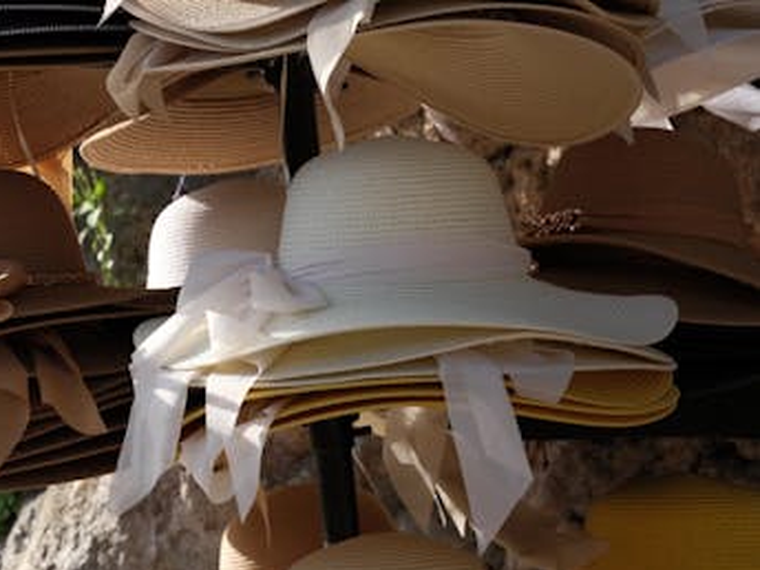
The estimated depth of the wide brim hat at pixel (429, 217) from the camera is 2.10 m.
